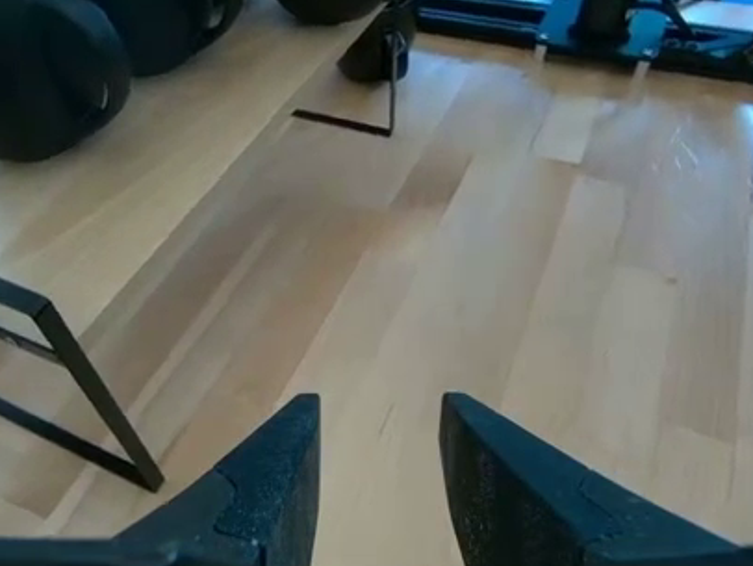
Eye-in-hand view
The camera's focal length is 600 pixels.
Input: What is the depth gap between the gripper fingertips and the black mug located at (6,47), along the approach direction only?
1) 105 millimeters
2) 49 millimeters
3) 23 millimeters
4) 225 millimeters
Output: 4
Input: how far forward must the claw go to be level with the handle located at (71,8)
1) 485 millimeters
2) 110 millimeters
3) 231 millimeters
4) 1021 millimeters
Output: 3
Input: how far to strafe and how far to raise or lower to aim at the black mug located at (6,47)
1) right: 168 millimeters, down: 77 millimeters
2) left: 168 millimeters, up: 77 millimeters
3) left: 168 millimeters, down: 77 millimeters
4) right: 168 millimeters, up: 77 millimeters
Output: 2
Input: Does the end effector need a leftward or rightward shift to align with the handle located at (71,8)?
1) left
2) right
Output: 1
Input: The handle located at (71,8) - up or down from the gripper's centerline in the wrist image?
1) down
2) up
Output: 2
